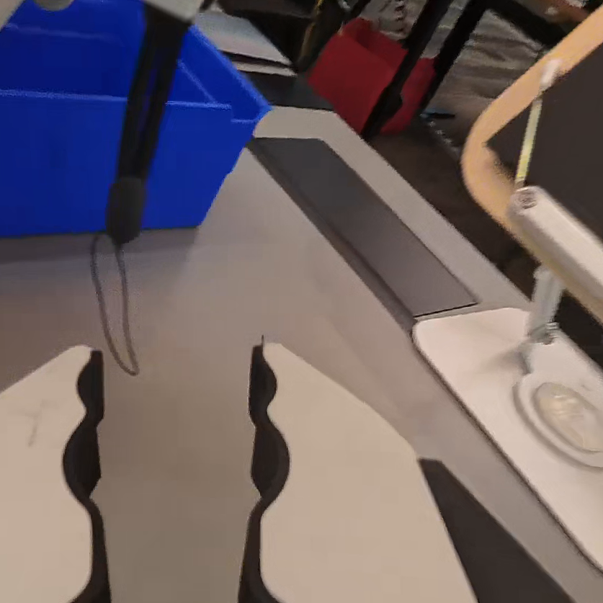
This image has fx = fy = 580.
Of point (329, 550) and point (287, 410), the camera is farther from point (287, 410).
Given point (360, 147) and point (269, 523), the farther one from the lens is point (360, 147).
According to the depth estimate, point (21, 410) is 9 cm from the camera.
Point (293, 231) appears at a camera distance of 52 cm.
